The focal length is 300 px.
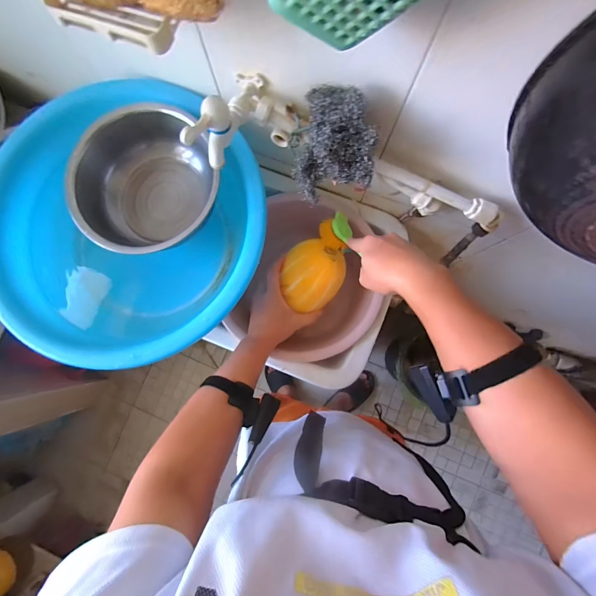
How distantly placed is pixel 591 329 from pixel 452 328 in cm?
133.1

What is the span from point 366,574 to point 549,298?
152.2 centimetres

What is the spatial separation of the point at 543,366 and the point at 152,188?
549mm

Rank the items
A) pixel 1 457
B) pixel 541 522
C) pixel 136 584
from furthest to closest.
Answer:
pixel 1 457 > pixel 541 522 > pixel 136 584

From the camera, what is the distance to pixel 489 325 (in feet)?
1.029

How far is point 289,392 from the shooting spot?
1.303m

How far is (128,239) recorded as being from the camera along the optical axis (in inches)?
17.40

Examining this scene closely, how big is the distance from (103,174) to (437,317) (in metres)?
0.494

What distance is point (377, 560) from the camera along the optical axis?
0.699 feet

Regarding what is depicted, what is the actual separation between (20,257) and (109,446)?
3.817 feet

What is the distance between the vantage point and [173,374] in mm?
1329

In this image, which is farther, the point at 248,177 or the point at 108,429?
the point at 108,429

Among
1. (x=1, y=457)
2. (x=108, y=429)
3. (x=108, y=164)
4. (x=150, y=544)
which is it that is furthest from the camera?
(x=108, y=429)

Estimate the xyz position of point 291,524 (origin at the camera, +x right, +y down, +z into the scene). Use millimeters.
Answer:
(-6, 176, 227)

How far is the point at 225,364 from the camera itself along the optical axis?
45.3 cm

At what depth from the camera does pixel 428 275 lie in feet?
1.104

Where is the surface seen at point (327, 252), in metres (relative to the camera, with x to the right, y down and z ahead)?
(0.047, -0.075, 0.505)

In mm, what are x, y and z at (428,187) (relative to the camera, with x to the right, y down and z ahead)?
(173, -149, 419)

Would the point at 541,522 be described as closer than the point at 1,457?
Yes

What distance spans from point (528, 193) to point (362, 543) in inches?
13.31

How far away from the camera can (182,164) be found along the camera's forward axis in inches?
18.24

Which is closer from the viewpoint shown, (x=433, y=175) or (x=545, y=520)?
(x=545, y=520)

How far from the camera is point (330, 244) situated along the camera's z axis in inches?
20.96
